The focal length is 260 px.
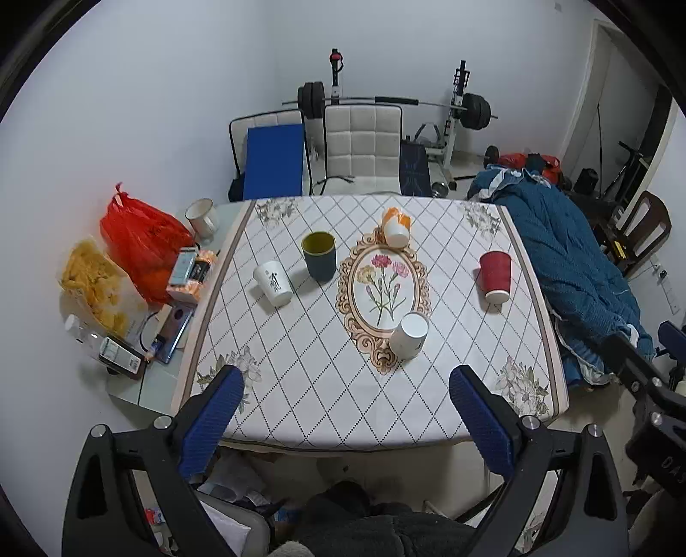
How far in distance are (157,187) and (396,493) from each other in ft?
4.879

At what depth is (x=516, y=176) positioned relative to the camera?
1.426m

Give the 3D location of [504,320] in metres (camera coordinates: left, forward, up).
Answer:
(-0.377, 0.536, -0.071)

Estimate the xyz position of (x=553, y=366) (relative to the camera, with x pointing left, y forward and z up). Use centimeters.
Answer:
(-49.9, 46.1, -18.0)

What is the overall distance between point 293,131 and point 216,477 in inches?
62.15

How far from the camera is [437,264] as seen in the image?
0.631 m

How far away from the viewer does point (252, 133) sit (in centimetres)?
111.4

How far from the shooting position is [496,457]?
64mm

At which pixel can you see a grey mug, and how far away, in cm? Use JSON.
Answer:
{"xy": [202, 216], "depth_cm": 65.1}

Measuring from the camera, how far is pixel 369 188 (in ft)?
4.253

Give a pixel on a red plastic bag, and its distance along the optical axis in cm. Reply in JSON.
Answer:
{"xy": [141, 240], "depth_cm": 51.3}

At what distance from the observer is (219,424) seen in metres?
0.084

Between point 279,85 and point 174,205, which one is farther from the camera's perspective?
point 279,85

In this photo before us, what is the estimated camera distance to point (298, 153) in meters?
1.147

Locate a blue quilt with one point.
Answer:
(570,261)

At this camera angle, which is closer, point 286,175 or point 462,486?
point 462,486

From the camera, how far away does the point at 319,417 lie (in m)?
0.447

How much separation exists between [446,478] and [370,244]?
3.376 feet

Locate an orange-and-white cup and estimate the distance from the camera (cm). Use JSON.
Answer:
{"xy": [396, 227], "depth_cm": 62.0}

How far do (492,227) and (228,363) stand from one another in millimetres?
810

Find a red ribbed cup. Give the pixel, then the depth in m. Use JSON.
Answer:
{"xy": [495, 276], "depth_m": 0.539}

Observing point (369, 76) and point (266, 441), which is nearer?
point (266, 441)

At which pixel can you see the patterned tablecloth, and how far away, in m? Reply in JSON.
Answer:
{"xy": [300, 385], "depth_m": 0.483}
